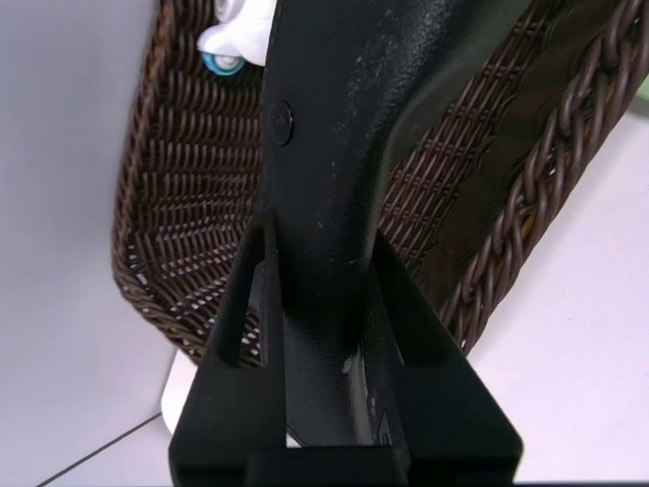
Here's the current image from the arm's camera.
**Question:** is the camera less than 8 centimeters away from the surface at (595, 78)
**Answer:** no

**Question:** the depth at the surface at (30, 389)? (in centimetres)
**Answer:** 29.8

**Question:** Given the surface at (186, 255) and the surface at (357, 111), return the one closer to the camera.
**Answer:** surface at (357, 111)

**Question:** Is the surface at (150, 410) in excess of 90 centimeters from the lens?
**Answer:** no

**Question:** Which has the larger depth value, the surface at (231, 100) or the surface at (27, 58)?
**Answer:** surface at (231, 100)

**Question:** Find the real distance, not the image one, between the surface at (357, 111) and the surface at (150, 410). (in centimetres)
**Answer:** 45.4

